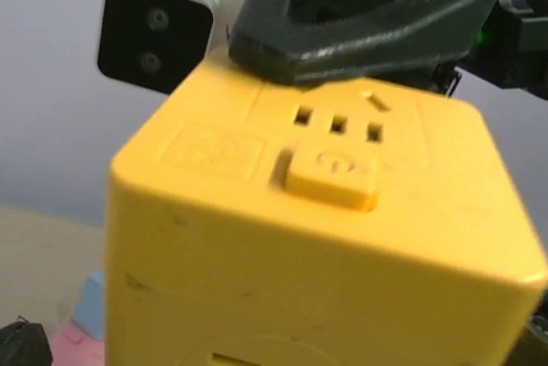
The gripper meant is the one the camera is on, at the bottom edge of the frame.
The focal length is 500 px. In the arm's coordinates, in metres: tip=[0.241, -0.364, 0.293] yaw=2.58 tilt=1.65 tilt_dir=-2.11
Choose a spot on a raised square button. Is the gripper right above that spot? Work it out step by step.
Raised square button: at (333, 176)
Where the gripper would land: (274, 351)
Gap right in the image ~ 0.001 m
Gap up in the image ~ -0.015 m, after correcting for the viewing angle (in raw pixels, the point is above the landing spot)
Image right, in the arm's axes = (cos(yaw), sin(yaw)) = (cos(2.58), sin(2.58)) = (-0.846, 0.533)
Image up, in the arm's axes = (-sin(yaw), cos(yaw)) = (-0.533, -0.846)
Move = gap right * image right + gap up * image up = 0.001 * (-0.846, 0.533) + (-0.015) * (-0.533, -0.846) = (0.007, 0.013) m
New position = tip + move = (0.241, -0.364) + (0.007, 0.013) = (0.248, -0.351) m
Distance to move = sqrt(0.007**2 + 0.013**2) = 0.015 m
Lined up (within 0.02 m)? 0.015 < 0.02, so yes
